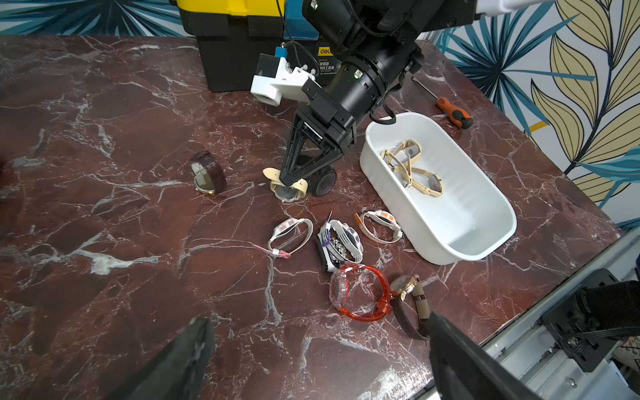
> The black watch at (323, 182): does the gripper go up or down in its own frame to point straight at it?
down
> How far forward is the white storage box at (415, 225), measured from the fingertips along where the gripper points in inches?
around 8.0 inches
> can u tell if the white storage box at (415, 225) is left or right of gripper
right
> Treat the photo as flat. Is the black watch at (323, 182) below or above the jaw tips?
above
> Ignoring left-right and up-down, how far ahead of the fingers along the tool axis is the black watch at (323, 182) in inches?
around 9.9 inches
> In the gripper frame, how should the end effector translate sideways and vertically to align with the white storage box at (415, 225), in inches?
5.4 inches right, 3.4 inches down
